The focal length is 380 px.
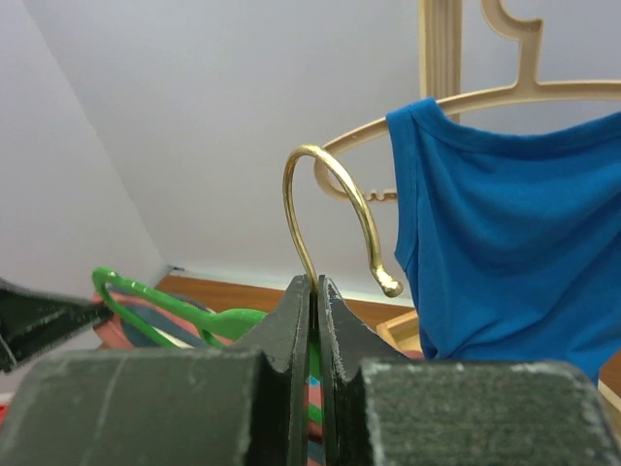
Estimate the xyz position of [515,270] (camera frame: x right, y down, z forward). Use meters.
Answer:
(0.222, 0.035, 0.427)

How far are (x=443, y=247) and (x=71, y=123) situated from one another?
820 millimetres

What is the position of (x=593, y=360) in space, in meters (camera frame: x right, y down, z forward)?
(0.314, 0.139, 0.429)

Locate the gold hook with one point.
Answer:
[360,207]

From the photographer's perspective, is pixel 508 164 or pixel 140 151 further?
pixel 140 151

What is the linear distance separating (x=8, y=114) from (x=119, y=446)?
3.002 feet

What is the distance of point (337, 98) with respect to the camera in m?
0.621

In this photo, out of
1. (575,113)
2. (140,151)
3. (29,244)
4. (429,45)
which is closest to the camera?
(429,45)

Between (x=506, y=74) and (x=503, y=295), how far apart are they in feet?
0.980

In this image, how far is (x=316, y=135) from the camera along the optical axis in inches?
26.56

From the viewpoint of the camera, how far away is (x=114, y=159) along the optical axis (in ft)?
2.943

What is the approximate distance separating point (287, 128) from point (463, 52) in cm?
31.0

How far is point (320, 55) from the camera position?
1.932ft

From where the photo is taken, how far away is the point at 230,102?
69.4 cm

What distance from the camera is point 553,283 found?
0.419 metres

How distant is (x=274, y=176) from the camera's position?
761 millimetres

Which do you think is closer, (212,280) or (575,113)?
(575,113)

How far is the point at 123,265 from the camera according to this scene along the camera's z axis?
0.970 m
